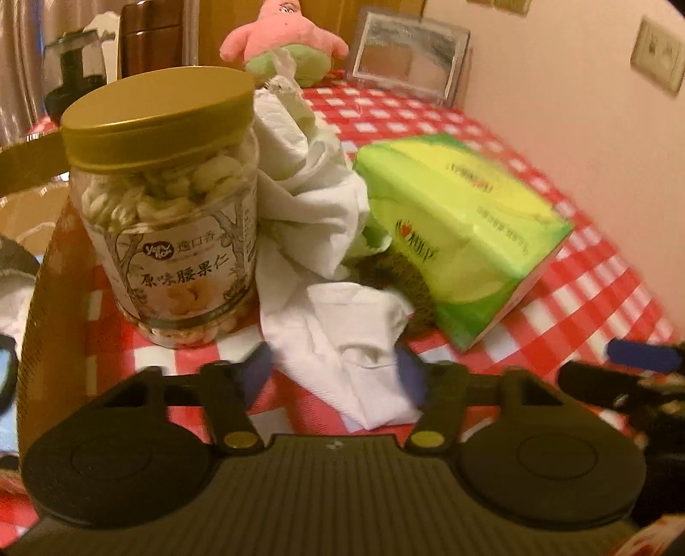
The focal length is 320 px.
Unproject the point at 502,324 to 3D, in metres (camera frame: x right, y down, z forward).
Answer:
(0.123, 0.039, 0.209)

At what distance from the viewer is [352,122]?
16.38 inches

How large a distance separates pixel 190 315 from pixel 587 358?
0.29 metres

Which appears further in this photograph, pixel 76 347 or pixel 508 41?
pixel 508 41

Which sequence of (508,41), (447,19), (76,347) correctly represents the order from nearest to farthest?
(76,347), (508,41), (447,19)

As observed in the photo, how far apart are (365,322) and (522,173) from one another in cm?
40.0

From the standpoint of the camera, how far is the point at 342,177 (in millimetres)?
169

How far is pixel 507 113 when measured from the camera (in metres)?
0.46

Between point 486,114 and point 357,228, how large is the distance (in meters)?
0.52

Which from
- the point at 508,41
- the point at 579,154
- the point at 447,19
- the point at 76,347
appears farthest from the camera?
the point at 447,19

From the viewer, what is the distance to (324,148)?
16.4 cm

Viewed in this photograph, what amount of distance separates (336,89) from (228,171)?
49.7 centimetres

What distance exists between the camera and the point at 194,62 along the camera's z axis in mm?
500

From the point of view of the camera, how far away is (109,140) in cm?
8.3

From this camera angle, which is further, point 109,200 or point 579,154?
point 579,154

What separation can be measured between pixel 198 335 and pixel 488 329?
171 mm

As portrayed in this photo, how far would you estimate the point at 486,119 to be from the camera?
1.679ft

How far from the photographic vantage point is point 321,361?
6.35 inches

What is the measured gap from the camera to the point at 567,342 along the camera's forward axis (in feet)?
0.67

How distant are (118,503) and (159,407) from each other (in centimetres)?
3.4

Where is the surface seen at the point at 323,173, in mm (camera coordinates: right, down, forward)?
(-6, -53, 167)

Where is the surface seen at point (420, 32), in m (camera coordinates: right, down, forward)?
(0.164, -0.454, 0.466)

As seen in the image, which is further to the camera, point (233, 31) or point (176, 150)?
point (233, 31)
